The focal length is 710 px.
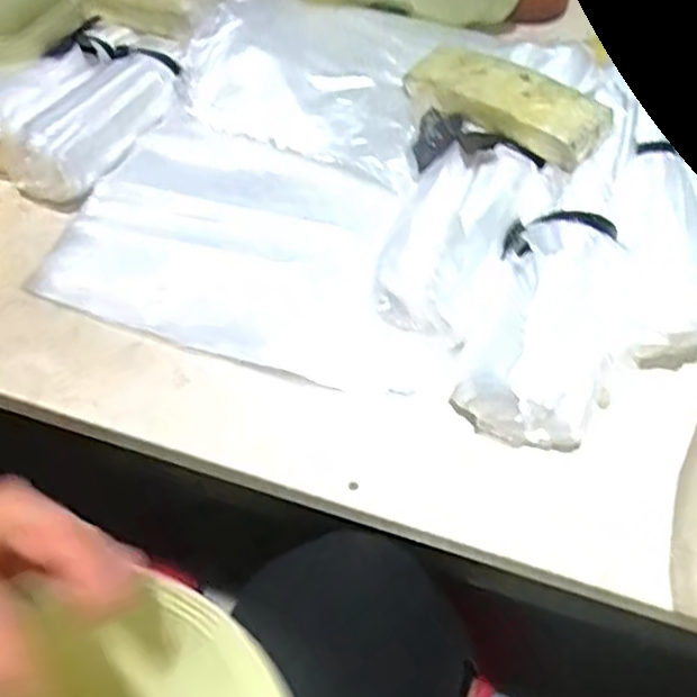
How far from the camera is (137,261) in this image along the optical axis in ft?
1.813

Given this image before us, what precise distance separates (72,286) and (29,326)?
0.044 meters

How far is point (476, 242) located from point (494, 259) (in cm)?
1.8

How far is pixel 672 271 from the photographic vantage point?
20.15 inches

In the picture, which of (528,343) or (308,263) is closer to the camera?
(528,343)

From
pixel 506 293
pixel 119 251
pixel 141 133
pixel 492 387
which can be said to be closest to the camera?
pixel 492 387

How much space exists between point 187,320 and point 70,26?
0.326 metres

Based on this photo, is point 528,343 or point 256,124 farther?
point 256,124

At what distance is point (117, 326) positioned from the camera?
21.10 inches

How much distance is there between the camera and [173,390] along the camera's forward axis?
512mm

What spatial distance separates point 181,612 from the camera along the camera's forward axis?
28.4 cm

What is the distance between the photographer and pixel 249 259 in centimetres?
54.8

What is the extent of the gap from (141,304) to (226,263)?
71 mm

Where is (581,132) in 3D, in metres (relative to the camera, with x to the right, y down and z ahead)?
(0.175, -0.163, 0.536)

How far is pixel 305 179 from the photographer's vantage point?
0.584 metres

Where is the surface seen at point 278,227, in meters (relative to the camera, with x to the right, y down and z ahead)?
(-0.057, -0.097, 0.575)

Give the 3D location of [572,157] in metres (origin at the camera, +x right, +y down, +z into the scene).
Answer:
(0.172, -0.146, 0.549)

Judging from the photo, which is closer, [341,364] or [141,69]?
[341,364]

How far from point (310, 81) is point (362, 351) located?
0.822 feet

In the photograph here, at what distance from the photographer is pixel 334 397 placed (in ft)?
1.650

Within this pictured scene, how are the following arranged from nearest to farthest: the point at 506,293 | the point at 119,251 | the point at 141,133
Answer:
the point at 506,293, the point at 119,251, the point at 141,133

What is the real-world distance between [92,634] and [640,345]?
37.7 centimetres

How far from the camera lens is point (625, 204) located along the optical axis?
1.760ft
